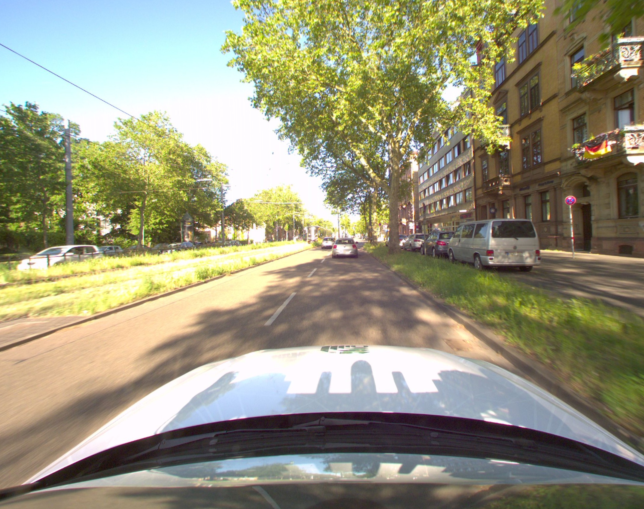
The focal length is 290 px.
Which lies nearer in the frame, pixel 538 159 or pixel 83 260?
pixel 83 260

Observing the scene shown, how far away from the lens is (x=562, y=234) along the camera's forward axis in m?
16.6

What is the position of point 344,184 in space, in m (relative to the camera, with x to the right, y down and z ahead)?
(2.73, -8.40, 34.51)

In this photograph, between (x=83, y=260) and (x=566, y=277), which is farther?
(x=83, y=260)

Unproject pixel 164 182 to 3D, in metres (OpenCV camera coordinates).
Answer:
(-18.26, -8.40, 34.83)

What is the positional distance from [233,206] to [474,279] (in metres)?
61.6

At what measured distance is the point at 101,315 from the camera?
6142 millimetres

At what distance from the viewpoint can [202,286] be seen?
9800 mm

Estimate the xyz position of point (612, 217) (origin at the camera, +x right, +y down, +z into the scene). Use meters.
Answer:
(14.18, -1.76, 13.19)

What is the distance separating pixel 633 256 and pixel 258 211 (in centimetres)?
6533

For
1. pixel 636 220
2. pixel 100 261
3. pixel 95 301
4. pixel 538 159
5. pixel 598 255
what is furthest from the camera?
pixel 538 159

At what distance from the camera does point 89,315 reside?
19.7 ft

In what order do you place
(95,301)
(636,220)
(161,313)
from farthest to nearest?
(636,220)
(95,301)
(161,313)

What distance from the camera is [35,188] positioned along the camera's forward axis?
23.8 m

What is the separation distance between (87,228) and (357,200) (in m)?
44.0

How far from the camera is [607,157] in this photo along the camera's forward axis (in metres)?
11.9

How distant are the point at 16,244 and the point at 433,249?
46968mm

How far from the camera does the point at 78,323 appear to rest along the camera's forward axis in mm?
5621

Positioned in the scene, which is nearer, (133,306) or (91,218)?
(133,306)

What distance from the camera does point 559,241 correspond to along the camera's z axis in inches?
669

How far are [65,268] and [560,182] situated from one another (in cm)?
2605

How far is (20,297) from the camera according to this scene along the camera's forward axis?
8.12 meters

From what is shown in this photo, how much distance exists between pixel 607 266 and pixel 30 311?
1722 centimetres
